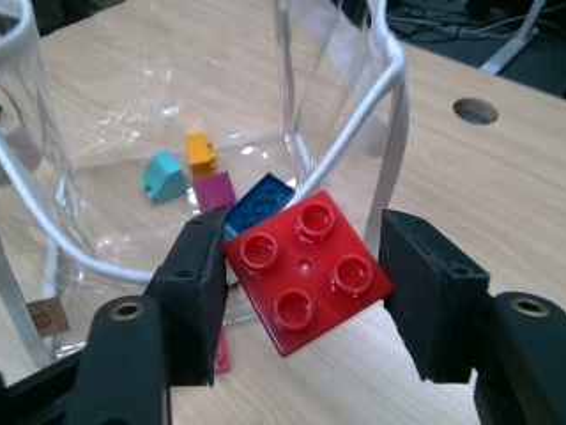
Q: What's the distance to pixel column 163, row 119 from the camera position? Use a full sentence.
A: Relative to the camera, pixel column 163, row 119 sits at a depth of 429mm.
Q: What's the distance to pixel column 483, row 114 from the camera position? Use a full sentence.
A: Relative to the camera, pixel column 483, row 114 sits at a depth of 457mm.
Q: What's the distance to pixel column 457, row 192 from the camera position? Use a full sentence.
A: Relative to the camera, pixel column 457, row 192 sits at a depth of 368mm.
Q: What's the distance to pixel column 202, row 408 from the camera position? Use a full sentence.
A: Relative to the camera, pixel column 202, row 408 sits at a depth of 249mm.
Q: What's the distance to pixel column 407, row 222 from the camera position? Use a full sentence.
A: Relative to the camera, pixel column 407, row 222 sits at a depth of 92mm.
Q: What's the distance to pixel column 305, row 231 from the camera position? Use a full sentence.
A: Relative to the camera, pixel column 305, row 231 sits at a depth of 93mm.
